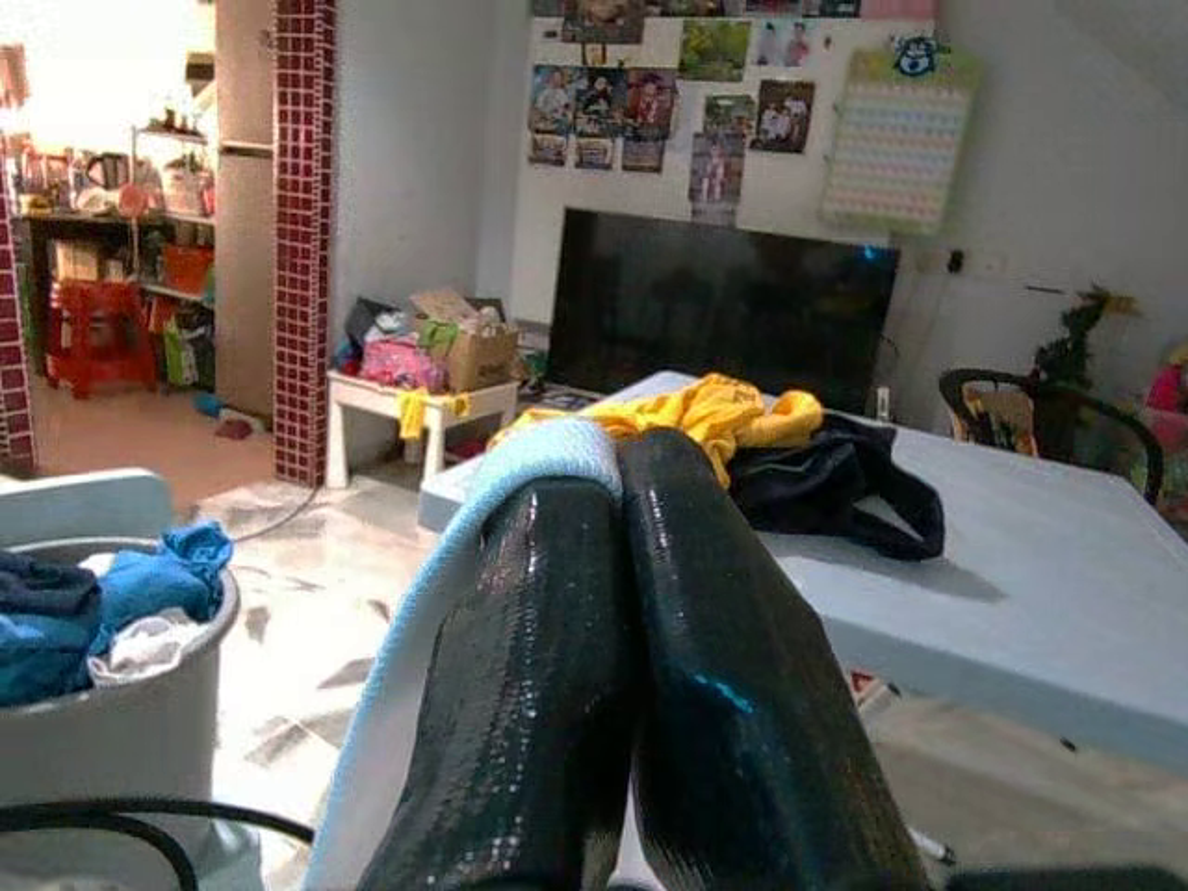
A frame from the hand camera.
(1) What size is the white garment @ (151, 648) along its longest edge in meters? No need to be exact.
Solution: around 0.12 m
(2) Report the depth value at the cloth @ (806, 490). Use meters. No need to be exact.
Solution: Maybe 0.77 m.
